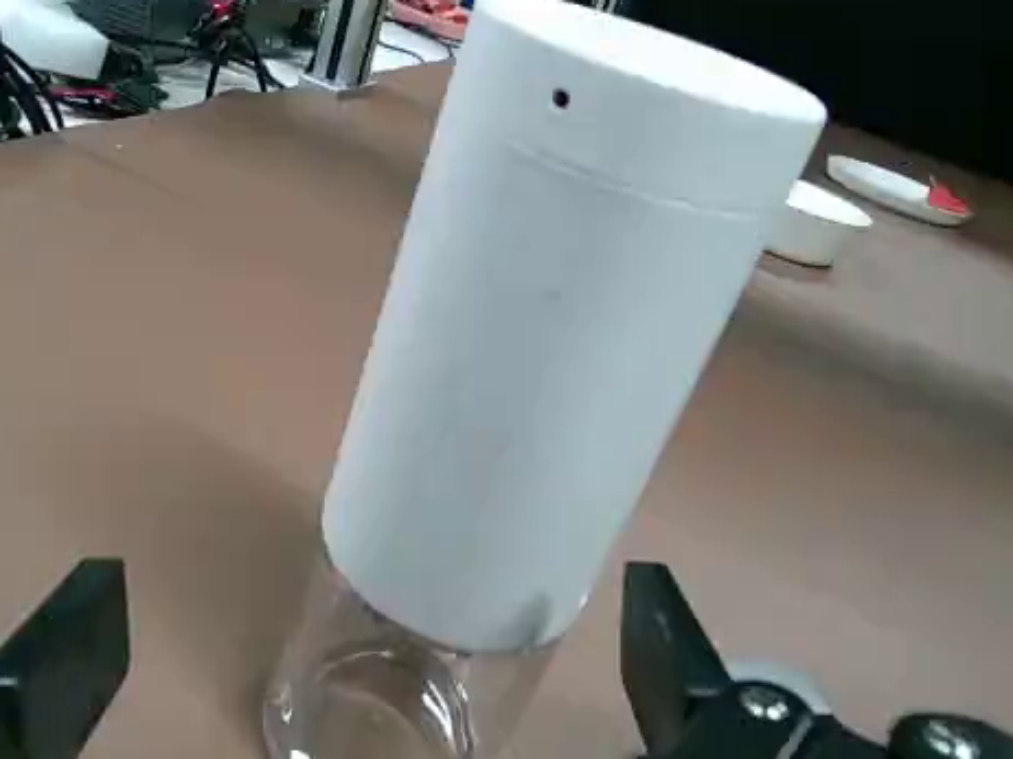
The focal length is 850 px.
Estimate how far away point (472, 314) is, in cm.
13.7
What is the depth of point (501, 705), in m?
0.19
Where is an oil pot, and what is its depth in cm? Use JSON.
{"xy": [564, 308], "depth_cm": 13.1}
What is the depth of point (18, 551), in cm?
23.6
